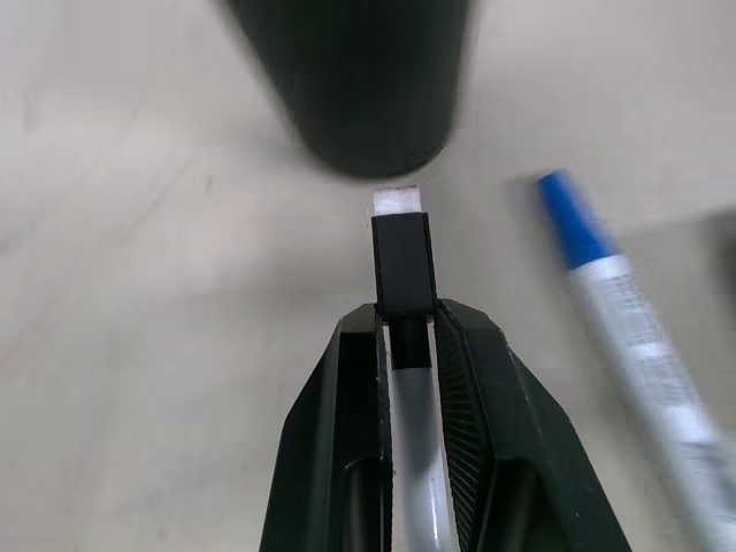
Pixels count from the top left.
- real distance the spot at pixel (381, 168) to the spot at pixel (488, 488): 0.112 m
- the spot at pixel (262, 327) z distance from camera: 0.139 m
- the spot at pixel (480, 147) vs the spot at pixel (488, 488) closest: the spot at pixel (488, 488)
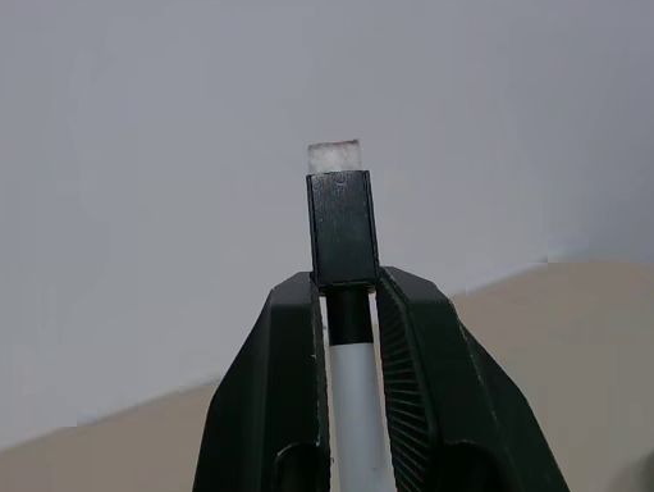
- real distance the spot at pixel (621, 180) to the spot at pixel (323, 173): 0.917 m
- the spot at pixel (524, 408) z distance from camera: 0.065 m
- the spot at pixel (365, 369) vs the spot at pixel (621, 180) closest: the spot at pixel (365, 369)
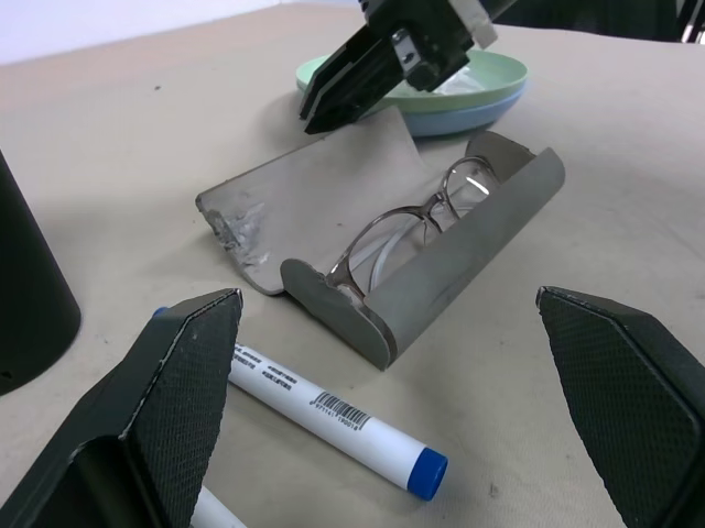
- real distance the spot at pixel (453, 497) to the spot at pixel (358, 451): 0.028 m
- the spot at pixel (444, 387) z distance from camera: 0.143 m
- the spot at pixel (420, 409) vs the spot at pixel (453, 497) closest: the spot at pixel (453, 497)
